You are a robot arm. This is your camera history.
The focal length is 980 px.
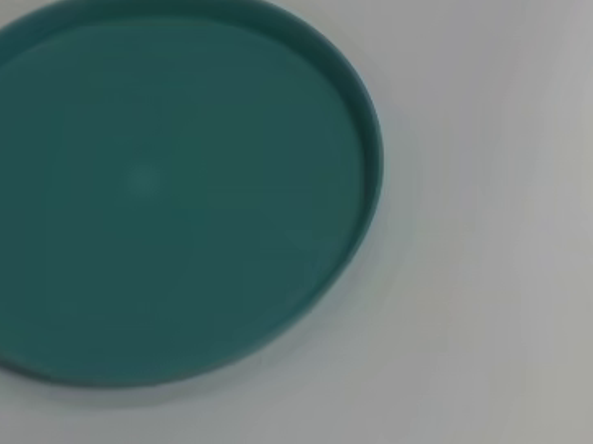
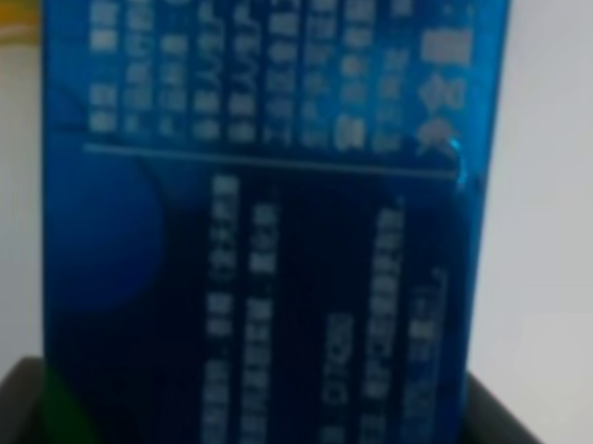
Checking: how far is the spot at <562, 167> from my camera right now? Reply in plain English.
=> Somewhere near 315 mm.
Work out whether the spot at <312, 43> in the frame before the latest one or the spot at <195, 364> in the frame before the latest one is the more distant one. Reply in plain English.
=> the spot at <312, 43> in the frame before the latest one
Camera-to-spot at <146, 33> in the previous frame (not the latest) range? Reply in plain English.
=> Somewhere near 512 mm.
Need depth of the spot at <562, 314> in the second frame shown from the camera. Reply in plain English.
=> Around 310 mm.
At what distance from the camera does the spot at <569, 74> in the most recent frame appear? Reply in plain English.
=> I'd say 317 mm.
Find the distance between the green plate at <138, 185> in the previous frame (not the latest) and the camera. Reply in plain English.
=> It's 458 mm away.
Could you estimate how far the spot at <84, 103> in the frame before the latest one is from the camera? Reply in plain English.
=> Approximately 487 mm.
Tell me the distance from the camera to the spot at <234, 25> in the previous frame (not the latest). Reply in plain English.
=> Estimated at 511 mm.
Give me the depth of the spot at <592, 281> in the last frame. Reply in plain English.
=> Estimated at 313 mm.
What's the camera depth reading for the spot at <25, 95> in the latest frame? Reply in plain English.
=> I'd estimate 294 mm.
